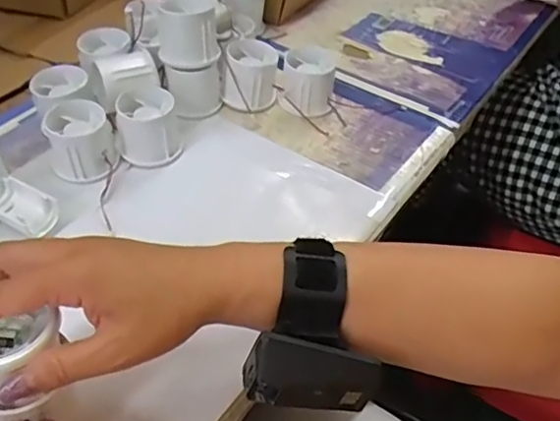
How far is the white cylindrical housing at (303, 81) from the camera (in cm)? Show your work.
Edges: (308, 46), (308, 117)
Actual size ≈ 7.1 cm
Apparent size = 117 - 46 = 71 px
Focal length ≈ 580 px
Distance from the camera = focal length × actual size / apparent size = 580 × 7.1 / 71 = 58.0 cm
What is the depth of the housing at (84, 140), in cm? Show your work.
Edges: (79, 98), (79, 182)
Actual size ≈ 7.3 cm
Apparent size = 182 - 98 = 84 px
Distance from the camera = focal length × actual size / apparent size = 580 × 7.3 / 84 = 50.4 cm
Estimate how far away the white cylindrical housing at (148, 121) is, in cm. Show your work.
Edges: (149, 85), (149, 167)
Actual size ≈ 7.4 cm
Apparent size = 167 - 85 = 82 px
Distance from the camera = focal length × actual size / apparent size = 580 × 7.4 / 82 = 52.3 cm
